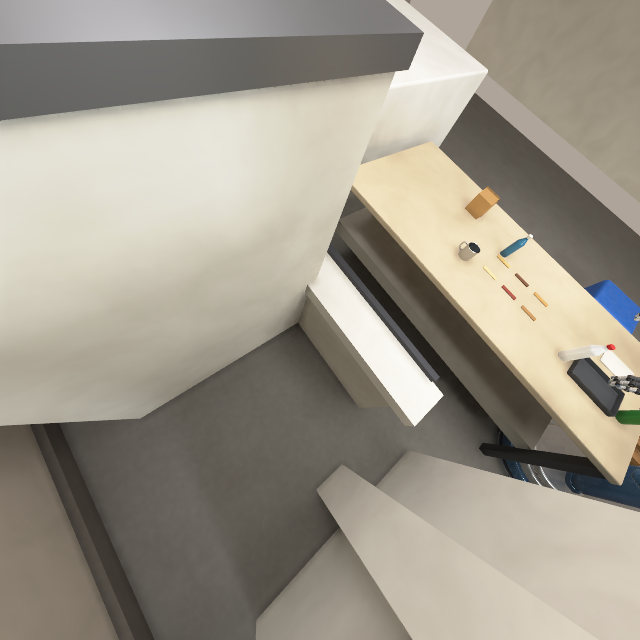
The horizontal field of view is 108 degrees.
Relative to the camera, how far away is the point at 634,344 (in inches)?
65.60

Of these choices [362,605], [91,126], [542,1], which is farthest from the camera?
[542,1]

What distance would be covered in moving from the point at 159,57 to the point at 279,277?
2.655ft

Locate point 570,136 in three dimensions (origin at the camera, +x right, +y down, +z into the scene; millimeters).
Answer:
(5261, -3854, 4826)

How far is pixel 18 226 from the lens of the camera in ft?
1.213

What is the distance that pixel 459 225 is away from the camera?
173.2 centimetres

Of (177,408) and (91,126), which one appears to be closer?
(91,126)

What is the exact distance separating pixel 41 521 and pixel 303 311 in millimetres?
1766

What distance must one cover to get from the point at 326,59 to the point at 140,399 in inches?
64.29

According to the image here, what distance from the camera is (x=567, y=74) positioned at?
4487 mm

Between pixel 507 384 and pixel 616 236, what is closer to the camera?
pixel 507 384

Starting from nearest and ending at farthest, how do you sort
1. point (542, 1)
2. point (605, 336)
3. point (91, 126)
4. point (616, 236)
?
point (91, 126)
point (605, 336)
point (616, 236)
point (542, 1)

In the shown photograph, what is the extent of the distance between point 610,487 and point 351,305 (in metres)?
2.129

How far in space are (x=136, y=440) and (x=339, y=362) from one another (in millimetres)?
1468

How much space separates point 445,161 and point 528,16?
5998 millimetres

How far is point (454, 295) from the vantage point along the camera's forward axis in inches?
57.63

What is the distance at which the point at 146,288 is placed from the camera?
2.112 ft

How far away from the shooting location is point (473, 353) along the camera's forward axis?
6.095 ft

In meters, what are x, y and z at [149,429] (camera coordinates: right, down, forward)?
(-1.161, 0.746, 1.565)

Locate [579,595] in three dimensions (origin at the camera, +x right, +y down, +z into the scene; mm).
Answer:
(734, 779, 650)

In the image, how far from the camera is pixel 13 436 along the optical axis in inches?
48.60

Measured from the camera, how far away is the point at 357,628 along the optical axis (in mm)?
951

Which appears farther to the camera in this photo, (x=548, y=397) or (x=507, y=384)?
(x=507, y=384)
